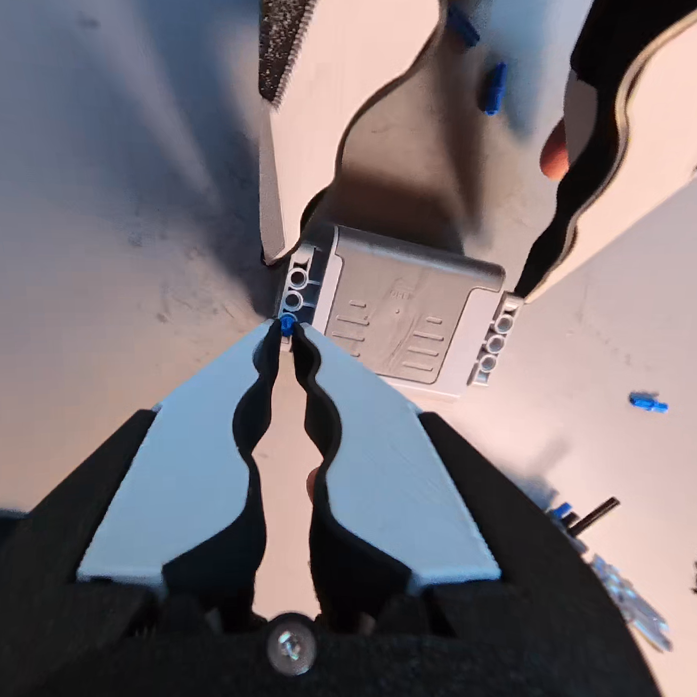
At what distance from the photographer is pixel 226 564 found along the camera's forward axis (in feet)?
0.211

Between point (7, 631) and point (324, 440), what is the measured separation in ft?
0.222

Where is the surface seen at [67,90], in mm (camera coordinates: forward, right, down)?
(139, -96, -87)

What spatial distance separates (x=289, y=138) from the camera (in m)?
0.110

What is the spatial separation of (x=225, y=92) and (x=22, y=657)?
0.541ft

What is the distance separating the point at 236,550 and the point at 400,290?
10.9cm

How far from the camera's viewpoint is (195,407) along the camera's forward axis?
0.093m

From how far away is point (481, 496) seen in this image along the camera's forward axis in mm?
79

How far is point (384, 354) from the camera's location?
0.529 feet

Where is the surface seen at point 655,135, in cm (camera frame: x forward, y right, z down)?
(11.2, 6.8, -4.8)

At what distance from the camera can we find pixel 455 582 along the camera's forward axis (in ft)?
0.210

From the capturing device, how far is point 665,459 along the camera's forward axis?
0.249 metres

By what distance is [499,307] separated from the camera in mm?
170

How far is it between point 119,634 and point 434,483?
0.184 feet

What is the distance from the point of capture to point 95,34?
0.449 feet

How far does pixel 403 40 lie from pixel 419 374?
0.105m

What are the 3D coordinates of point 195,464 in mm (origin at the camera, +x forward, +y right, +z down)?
(78, -30, 22)
